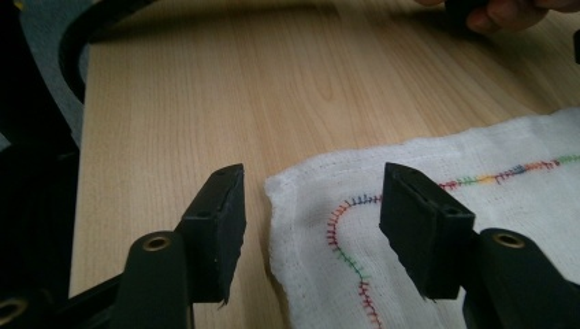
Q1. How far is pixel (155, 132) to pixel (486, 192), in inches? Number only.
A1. 6.5

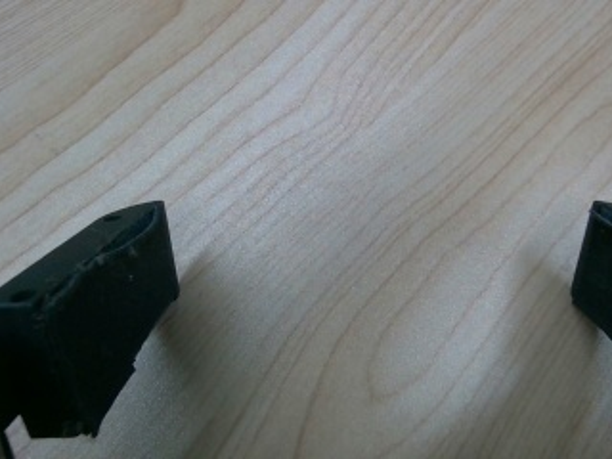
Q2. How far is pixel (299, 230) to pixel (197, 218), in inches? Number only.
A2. 1.0

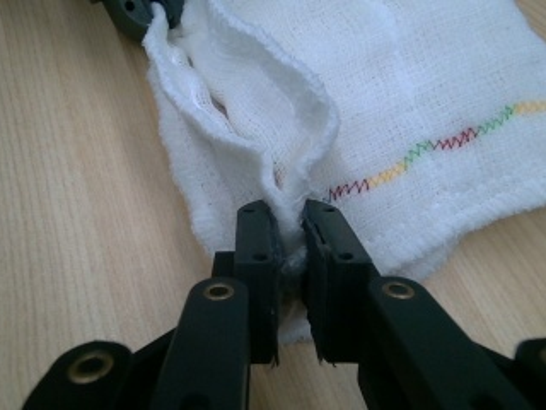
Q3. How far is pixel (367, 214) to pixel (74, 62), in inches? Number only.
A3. 5.0

